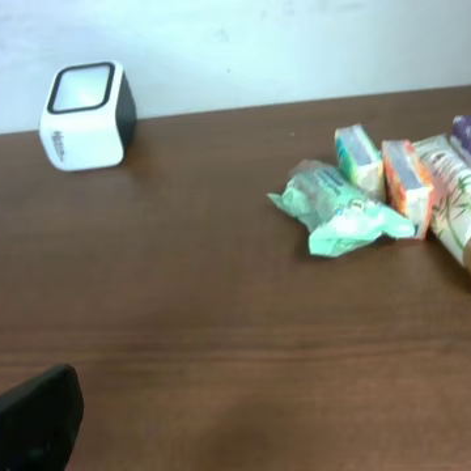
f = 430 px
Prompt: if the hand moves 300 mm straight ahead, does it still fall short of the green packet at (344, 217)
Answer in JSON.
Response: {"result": false}

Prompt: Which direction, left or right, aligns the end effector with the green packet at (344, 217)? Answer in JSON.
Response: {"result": "right"}

